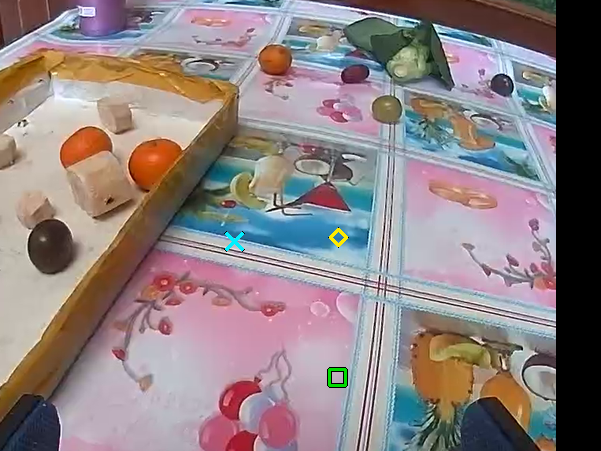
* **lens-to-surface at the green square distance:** 0.207 m.
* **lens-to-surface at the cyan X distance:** 0.271 m.
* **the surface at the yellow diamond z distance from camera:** 0.282 m.
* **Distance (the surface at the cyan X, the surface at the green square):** 0.100 m.
